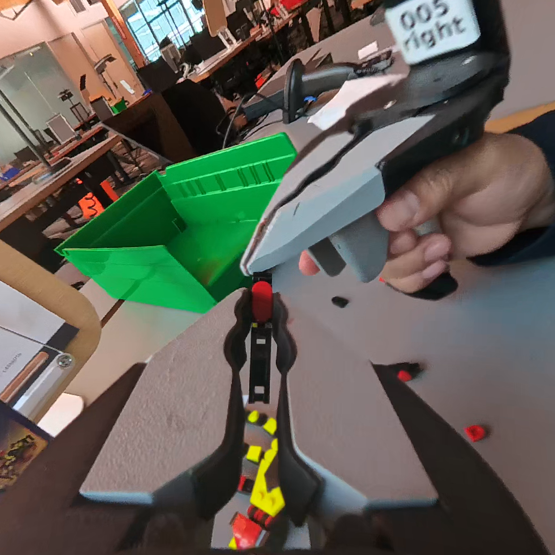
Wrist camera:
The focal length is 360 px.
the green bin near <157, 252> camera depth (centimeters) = 33
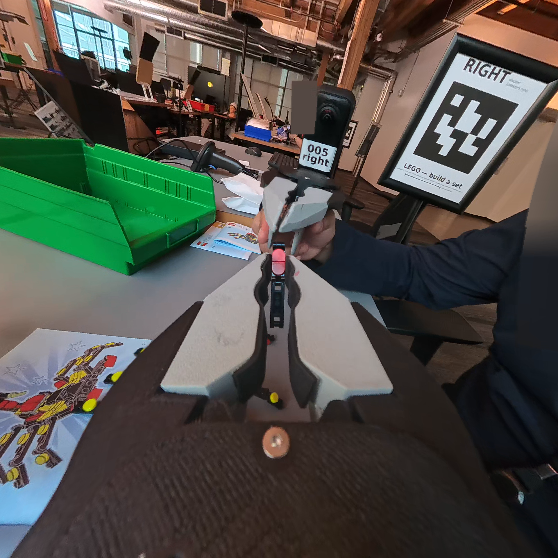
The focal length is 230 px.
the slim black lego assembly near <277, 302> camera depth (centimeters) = 14
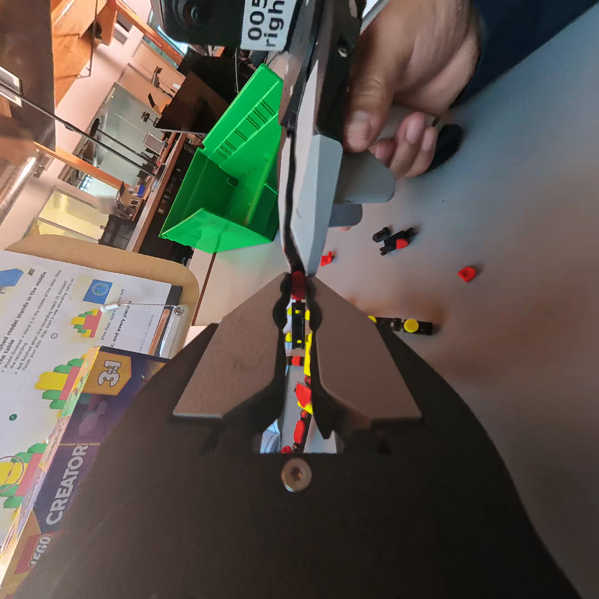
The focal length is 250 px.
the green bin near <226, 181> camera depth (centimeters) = 57
